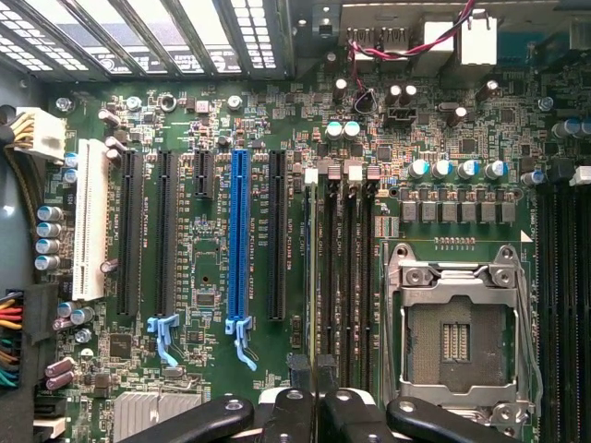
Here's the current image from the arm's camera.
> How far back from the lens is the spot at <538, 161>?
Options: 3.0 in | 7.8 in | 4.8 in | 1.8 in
7.8 in
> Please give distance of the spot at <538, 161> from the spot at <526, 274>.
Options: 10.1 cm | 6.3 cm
6.3 cm
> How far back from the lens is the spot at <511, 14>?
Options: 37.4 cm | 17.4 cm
17.4 cm
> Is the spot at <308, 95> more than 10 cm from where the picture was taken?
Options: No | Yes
Yes
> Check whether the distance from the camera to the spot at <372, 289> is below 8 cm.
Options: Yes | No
No
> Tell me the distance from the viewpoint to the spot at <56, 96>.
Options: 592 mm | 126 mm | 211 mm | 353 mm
211 mm
